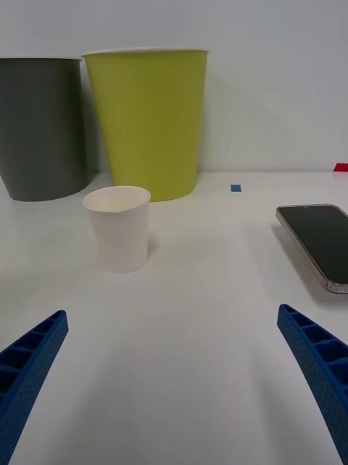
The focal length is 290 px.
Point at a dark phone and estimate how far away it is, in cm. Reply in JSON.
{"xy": [319, 243], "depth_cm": 29.5}
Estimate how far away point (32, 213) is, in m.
0.475
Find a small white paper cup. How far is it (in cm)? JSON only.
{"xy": [118, 227], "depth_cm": 28.6}
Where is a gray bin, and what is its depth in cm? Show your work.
Position in the image: (40, 127)
Endpoints: (48, 58), (48, 200)
Apparent size = 200 - 58 = 142 px
Actual size: about 23.0 cm
Distance from the camera = focal length * actual size / apparent size = 290 * 23.0 / 142 = 47.0 cm
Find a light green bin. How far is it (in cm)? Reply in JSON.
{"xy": [148, 120], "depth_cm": 43.0}
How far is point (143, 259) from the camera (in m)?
0.331
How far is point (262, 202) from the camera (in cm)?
48.6
